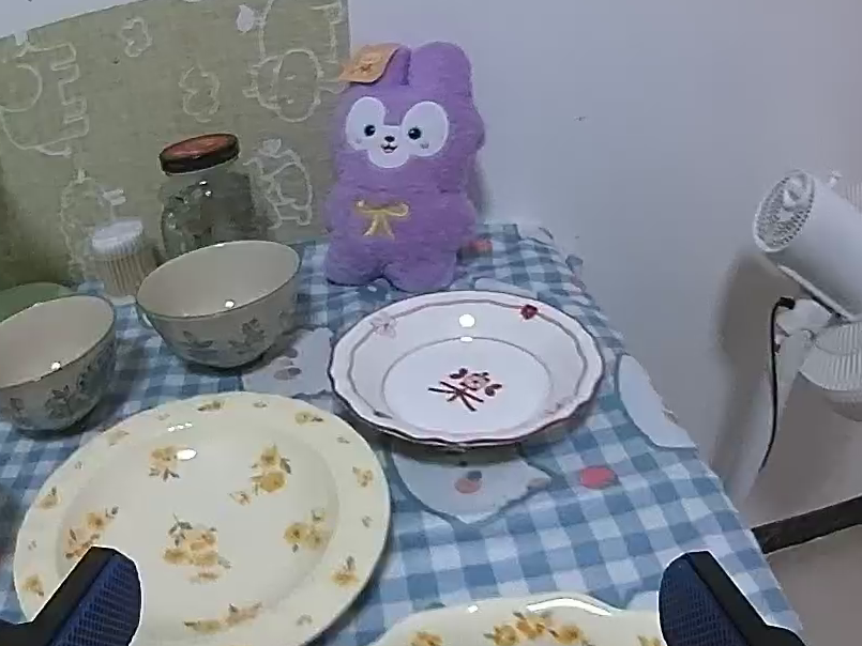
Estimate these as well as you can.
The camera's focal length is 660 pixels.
[request] To put the blue checked cloth seen at <603, 504> dead centre, is aiming the camera a bit more to the left the correct fix?
[reply] no
[request] Would the blue checked cloth seen at <603, 504> appear on the left or right if this photo were shown unmirrored?
[reply] right
